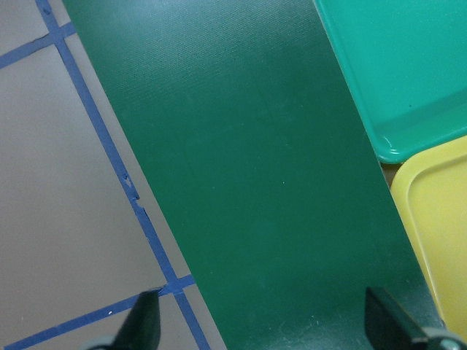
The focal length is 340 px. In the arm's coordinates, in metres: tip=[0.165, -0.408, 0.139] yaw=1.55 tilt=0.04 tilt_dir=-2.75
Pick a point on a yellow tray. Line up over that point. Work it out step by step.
Yellow tray: pixel (428, 189)
Where the gripper would land: (254, 250)
Offset right in the image ≈ 0.154 m
Offset up in the image ≈ 0.031 m
Image right, in the arm's axes = (cos(yaw), sin(yaw)) = (cos(1.55), sin(1.55)) = (0.021, 1.000)
Image up, in the arm's axes = (-sin(yaw), cos(yaw)) = (-1.000, 0.021)
Move = offset right · image right + offset up · image up = 0.154 · (0.021, 1.000) + 0.031 · (-1.000, 0.021) = (-0.028, 0.155) m
Target = tip + move = (0.165, -0.408) + (-0.028, 0.155) = (0.137, -0.253) m
Distance to move = √((-0.028)² + 0.155²) = 0.158 m
Lined up before moving (within 0.02 m)? 0.158 ≥ 0.02, so no
